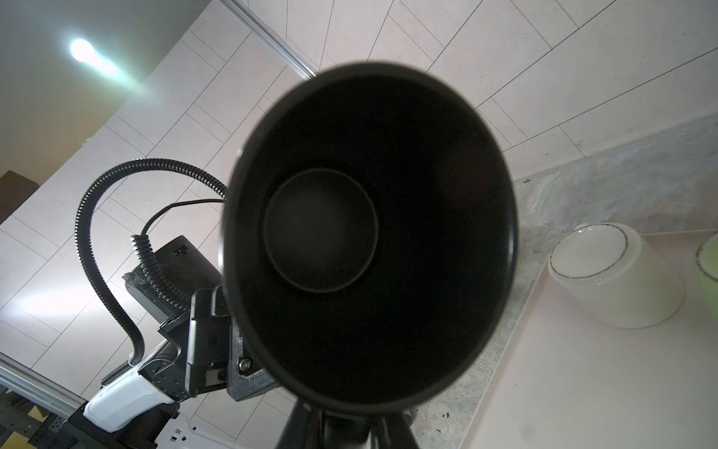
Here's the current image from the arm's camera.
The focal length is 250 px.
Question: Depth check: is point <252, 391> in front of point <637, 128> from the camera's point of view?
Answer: Yes

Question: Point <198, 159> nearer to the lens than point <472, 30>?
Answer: No

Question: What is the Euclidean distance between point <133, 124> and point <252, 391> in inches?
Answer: 33.6 inches

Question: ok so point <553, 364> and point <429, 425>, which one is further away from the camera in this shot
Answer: Point <429, 425>

